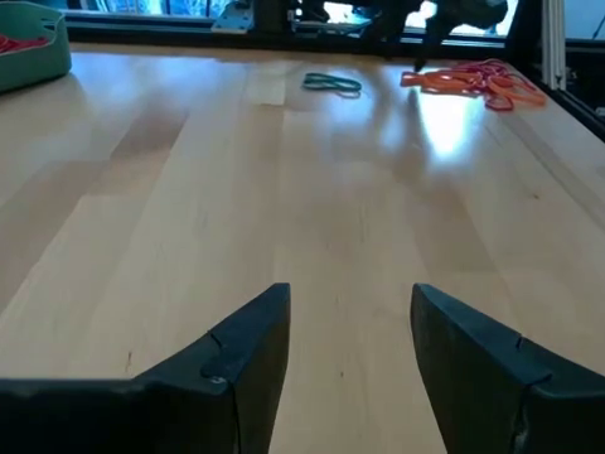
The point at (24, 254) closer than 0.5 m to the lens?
Yes
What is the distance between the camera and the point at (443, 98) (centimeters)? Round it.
46 cm
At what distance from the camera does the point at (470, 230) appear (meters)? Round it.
0.28 m
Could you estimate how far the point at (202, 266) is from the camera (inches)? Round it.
10 in
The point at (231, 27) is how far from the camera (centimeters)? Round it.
57 cm
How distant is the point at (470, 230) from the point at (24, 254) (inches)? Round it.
11 in
